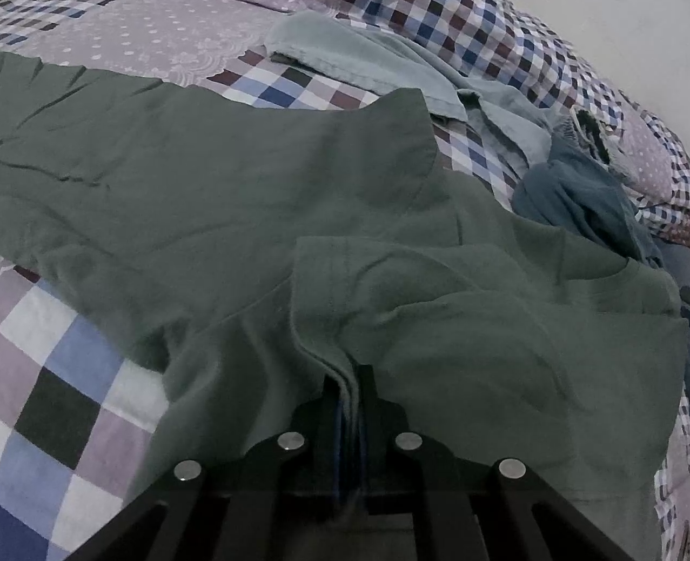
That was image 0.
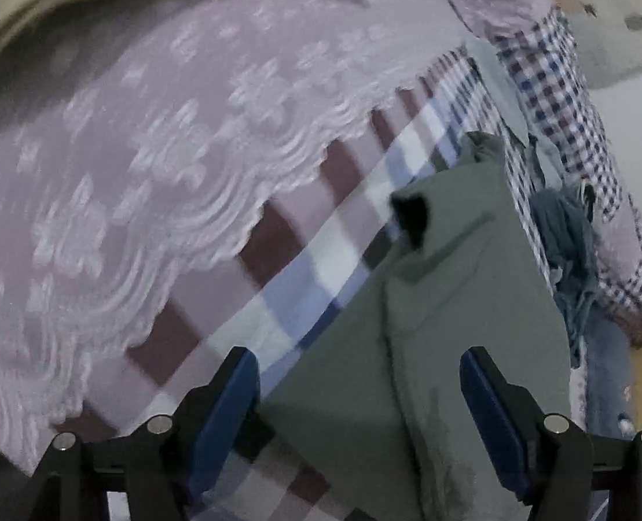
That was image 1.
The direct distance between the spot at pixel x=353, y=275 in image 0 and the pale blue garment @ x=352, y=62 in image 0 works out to 264 millimetres.
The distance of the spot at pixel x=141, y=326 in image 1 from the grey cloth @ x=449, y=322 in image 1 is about 153 millimetres.
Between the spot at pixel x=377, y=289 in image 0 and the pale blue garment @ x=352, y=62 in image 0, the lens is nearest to the spot at pixel x=377, y=289 in image 0.
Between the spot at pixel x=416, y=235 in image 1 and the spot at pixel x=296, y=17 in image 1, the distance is 127 millimetres.
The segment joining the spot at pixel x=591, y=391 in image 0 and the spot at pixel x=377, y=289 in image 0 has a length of 155 millimetres.
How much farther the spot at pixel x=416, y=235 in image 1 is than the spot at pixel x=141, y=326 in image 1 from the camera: 81 millimetres.
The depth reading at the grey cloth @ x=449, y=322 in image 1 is 186 millimetres.
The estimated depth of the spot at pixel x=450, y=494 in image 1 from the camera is 167 millimetres.
